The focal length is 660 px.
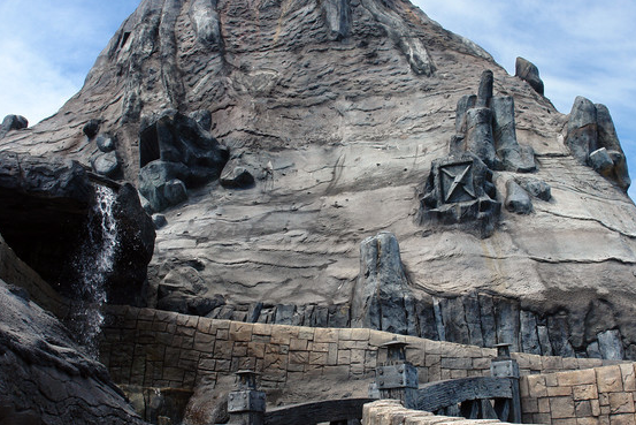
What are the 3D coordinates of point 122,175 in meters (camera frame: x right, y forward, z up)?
(-8.65, 30.57, 1.62)

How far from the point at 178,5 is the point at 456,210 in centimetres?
2258

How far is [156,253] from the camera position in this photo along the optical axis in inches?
823

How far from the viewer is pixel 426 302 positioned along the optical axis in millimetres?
18519

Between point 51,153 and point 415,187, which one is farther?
point 51,153

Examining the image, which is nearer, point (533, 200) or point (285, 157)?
point (533, 200)

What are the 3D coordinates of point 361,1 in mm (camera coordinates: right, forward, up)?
(2321, 34830, 10913)

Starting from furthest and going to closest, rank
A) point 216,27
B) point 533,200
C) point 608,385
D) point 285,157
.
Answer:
1. point 216,27
2. point 285,157
3. point 533,200
4. point 608,385

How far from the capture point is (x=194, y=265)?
20.3 metres

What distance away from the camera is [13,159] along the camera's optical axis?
1335cm

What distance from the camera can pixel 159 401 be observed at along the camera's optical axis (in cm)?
1147

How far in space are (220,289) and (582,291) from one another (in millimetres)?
10562

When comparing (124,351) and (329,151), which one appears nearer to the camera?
(124,351)

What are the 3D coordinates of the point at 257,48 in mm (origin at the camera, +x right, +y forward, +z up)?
(-3008, 34220, 8220)

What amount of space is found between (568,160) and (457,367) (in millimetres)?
15735

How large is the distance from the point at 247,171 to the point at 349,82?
767 cm

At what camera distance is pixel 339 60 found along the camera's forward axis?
106 ft

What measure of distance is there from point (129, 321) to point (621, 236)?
15745mm

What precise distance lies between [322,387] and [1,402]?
9.36m

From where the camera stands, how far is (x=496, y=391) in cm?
986

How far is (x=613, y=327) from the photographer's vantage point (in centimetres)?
1763

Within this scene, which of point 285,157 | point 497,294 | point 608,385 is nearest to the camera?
point 608,385

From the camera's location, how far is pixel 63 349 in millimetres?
5757
